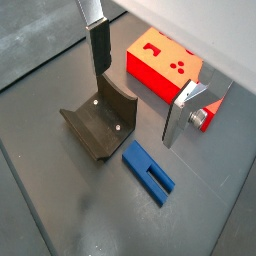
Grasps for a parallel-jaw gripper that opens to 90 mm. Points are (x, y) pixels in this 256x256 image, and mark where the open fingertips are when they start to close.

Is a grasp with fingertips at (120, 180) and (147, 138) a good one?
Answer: Yes

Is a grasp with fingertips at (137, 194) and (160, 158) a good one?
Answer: Yes

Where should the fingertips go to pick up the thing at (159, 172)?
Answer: [[136, 187], [156, 158]]

